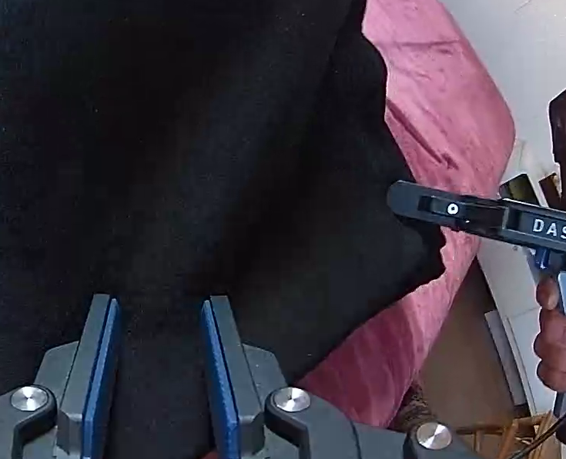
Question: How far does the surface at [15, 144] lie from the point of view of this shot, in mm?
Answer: 115 millimeters from the camera.

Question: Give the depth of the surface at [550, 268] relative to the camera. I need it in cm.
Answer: I'd estimate 28.1 centimeters.

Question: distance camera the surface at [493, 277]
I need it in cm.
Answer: 169.3 centimeters from the camera.

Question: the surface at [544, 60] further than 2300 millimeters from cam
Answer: no

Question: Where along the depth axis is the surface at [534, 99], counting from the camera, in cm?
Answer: Looks like 141.4 centimeters.

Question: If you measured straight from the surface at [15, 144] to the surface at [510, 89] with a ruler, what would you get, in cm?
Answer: Best guess: 166.2 centimeters.

